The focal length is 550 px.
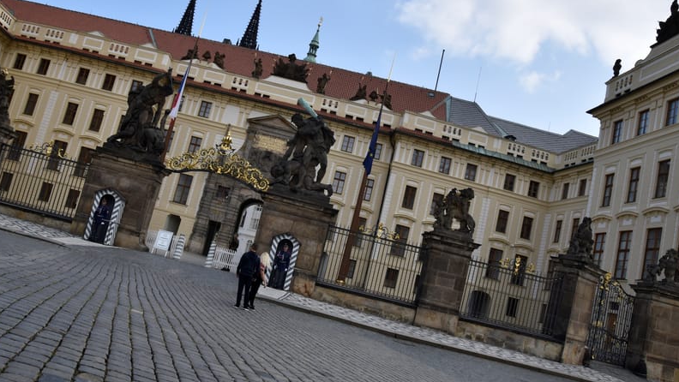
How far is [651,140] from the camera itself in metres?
28.6

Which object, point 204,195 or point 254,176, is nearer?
point 254,176

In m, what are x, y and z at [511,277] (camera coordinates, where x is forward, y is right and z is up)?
(17.08, 5.23, -2.65)

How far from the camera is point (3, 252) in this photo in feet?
31.4

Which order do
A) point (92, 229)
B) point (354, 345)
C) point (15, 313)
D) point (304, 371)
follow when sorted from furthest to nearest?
point (92, 229) → point (354, 345) → point (304, 371) → point (15, 313)

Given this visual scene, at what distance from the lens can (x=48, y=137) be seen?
4282cm

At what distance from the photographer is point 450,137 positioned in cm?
4329

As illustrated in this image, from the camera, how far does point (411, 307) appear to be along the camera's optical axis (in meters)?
17.1

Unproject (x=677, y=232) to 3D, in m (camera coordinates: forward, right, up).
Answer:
(25.11, 14.92, -1.84)

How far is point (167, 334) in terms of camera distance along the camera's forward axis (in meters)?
6.14

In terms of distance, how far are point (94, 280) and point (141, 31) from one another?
49.4 metres

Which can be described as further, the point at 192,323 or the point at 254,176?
the point at 254,176

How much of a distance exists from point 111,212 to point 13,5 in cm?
4480

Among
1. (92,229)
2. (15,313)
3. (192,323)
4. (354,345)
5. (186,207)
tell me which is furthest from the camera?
(186,207)

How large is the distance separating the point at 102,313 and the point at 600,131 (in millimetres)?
33377

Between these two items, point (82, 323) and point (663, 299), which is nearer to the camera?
point (82, 323)

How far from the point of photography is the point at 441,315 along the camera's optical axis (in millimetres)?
16754

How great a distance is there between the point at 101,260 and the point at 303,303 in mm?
5293

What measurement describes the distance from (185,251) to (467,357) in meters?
30.8

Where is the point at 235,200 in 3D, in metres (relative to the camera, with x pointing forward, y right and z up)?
(42.42, -8.04, -0.76)

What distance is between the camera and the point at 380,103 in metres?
46.4

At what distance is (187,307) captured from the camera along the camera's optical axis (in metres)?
9.12

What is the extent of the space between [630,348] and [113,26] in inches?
1986
